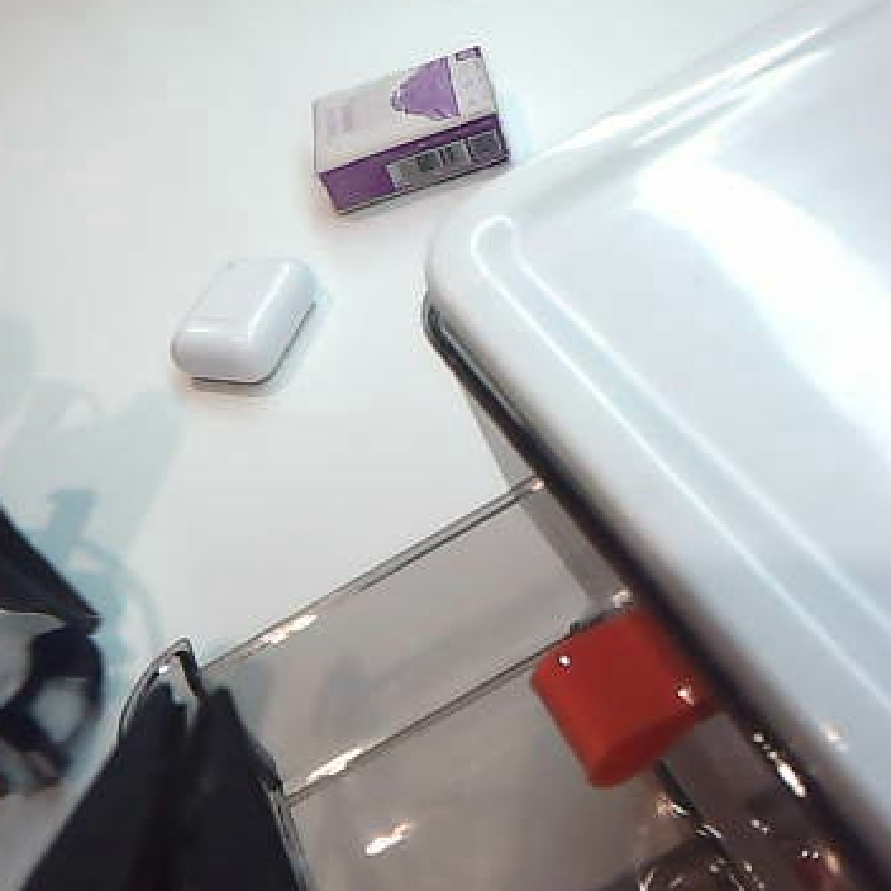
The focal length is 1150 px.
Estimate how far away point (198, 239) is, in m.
0.505
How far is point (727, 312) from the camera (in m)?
0.146
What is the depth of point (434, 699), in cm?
30.1
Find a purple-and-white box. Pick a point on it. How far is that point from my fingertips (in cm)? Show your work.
Where the fingertips would meet: at (195, 735), depth ~ 9.6 cm
Purple-and-white box: at (416, 127), depth ~ 44.9 cm
Forward = object depth - fingertip depth = 44.9 - 9.6 = 35.3 cm
Right of the fingertips ~ 5.3 cm
Down from the fingertips ~ -10.0 cm
Total distance = sqrt(forward**2 + right**2 + down**2) = sqrt(35.3**2 + 5.3**2 + (-10.0)**2) = 37.1 cm
